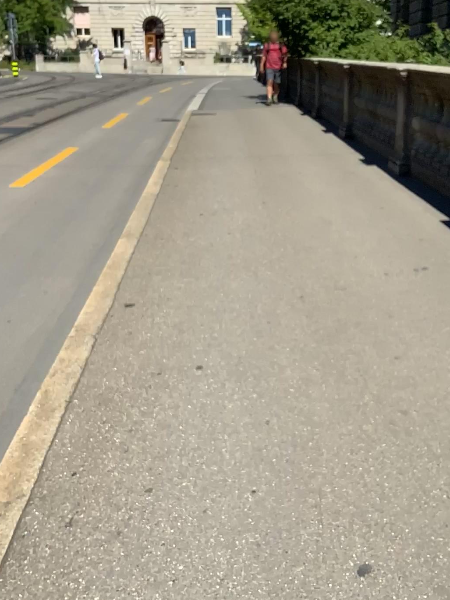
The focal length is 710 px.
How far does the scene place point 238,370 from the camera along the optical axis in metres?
3.06

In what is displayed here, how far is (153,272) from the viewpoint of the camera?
14.2 ft

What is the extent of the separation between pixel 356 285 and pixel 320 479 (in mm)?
1889

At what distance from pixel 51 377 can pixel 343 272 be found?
6.33 feet

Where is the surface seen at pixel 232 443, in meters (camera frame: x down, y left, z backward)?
(0.50, -0.03, -2.53)

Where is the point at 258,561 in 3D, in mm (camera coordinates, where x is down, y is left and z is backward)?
(707, -91, -1963)

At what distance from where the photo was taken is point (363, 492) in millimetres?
2218

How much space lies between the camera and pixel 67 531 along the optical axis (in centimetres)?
212

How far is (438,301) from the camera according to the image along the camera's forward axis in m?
3.72

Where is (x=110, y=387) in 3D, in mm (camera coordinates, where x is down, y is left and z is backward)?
(358, 472, -2966)

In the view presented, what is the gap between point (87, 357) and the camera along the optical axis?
10.7ft

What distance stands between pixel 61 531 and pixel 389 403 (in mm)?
1291

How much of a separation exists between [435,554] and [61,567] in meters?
1.01

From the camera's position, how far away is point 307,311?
366 cm

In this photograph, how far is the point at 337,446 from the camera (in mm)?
2471

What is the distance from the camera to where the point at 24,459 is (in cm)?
250

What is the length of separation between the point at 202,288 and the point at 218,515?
2009 millimetres
